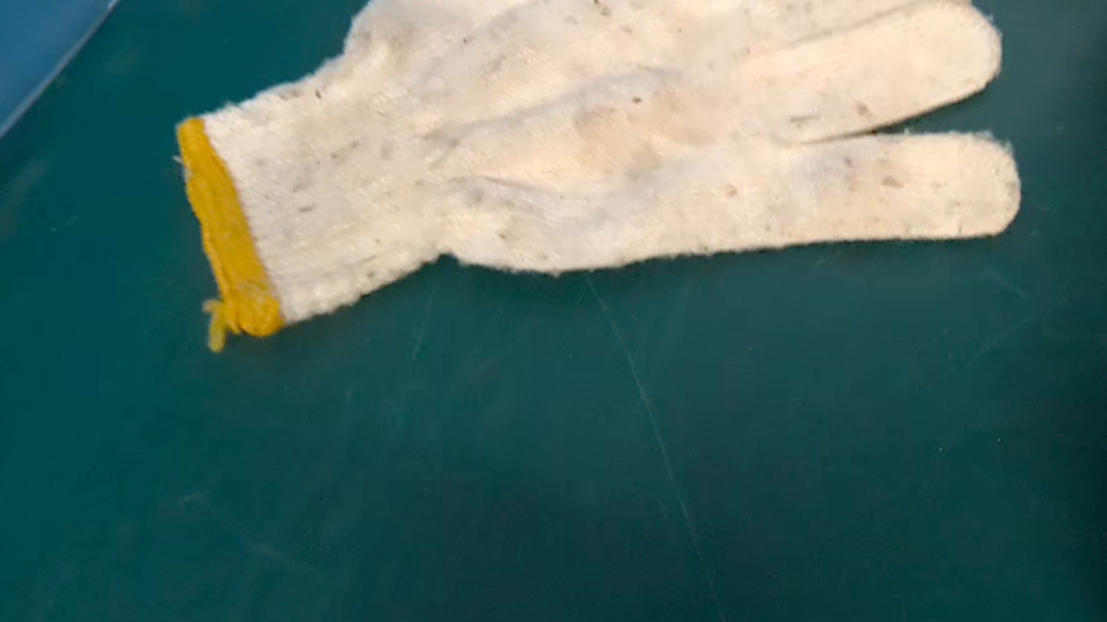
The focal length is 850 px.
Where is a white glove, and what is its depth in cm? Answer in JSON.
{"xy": [639, 105], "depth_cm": 20.5}
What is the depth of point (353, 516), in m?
0.164
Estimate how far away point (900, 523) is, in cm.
16.3
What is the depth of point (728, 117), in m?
0.207
